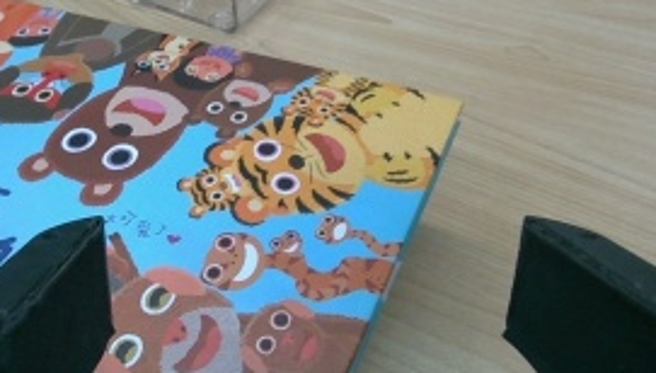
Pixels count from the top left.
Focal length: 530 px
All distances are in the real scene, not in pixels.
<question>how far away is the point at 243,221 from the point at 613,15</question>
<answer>26.4 centimetres.</answer>
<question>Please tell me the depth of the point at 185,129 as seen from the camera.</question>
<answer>16.7 centimetres.</answer>
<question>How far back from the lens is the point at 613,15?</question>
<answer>30.9 centimetres.</answer>
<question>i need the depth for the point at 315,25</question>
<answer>30.8 centimetres.</answer>
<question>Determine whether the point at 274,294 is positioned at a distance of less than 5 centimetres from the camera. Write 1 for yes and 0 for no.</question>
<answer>0</answer>
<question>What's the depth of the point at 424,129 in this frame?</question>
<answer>16.7 centimetres.</answer>
